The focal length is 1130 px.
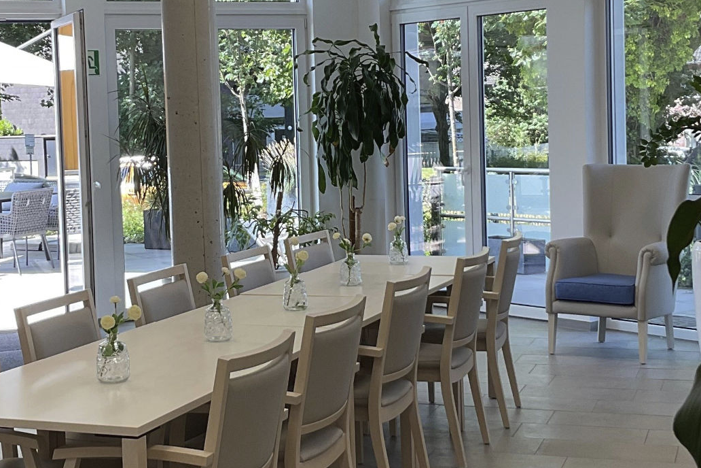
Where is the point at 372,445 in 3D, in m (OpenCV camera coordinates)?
(0.09, 0.88, 4.72)

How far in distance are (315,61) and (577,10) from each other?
2.37 m

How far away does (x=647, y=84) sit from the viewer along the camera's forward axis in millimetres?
8343

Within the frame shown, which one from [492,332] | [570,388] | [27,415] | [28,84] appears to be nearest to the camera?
[27,415]

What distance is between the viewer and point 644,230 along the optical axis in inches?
312

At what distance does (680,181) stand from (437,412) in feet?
9.04

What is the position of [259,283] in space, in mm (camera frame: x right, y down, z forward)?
(-476, 258, 5891)

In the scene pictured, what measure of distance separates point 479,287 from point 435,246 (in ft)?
15.2

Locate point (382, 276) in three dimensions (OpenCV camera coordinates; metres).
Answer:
(0.16, 0.22, 5.84)

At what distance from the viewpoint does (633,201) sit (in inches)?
315

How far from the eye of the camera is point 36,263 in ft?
41.2

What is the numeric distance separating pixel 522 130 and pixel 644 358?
248 centimetres

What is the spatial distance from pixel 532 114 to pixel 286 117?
2.11 metres

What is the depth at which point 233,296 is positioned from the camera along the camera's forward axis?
536 centimetres

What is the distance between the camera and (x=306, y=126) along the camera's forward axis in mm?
9781

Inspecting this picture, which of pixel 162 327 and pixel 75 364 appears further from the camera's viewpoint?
pixel 162 327

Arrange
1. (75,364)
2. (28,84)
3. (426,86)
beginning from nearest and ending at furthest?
1. (75,364)
2. (426,86)
3. (28,84)

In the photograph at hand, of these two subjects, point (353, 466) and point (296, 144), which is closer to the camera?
point (353, 466)

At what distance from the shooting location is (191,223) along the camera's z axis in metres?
6.54

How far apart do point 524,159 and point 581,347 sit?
6.15 ft

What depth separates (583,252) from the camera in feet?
26.1

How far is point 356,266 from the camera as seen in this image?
5.55 metres

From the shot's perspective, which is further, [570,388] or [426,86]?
[426,86]
